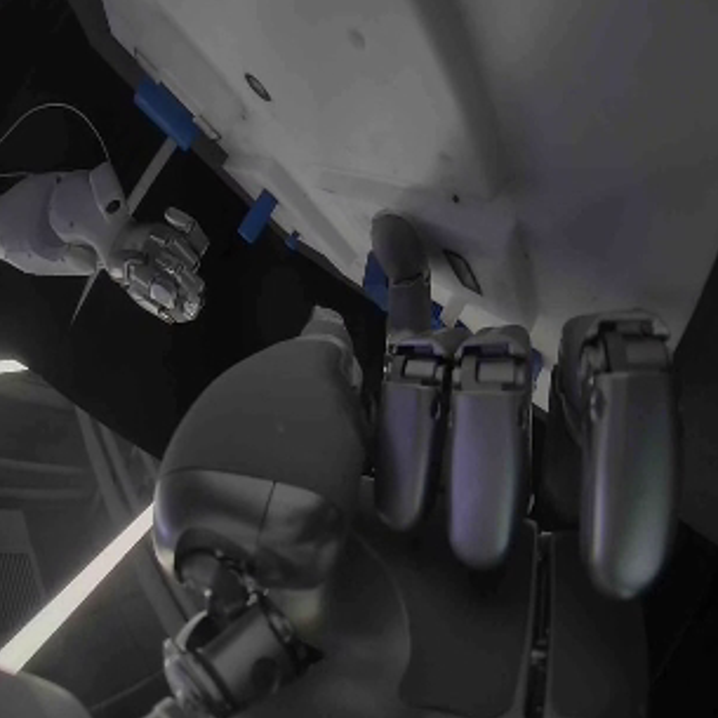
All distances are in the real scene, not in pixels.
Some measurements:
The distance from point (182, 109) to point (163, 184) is 109.3 centimeters.
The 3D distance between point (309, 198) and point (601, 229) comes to 20.7 centimeters.
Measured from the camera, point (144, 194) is 101.7 centimeters away.
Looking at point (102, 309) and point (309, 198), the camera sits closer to point (309, 198).
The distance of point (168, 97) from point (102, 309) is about 128.3 centimeters.
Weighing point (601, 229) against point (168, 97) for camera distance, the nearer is point (601, 229).
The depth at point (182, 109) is 20.1 centimeters.
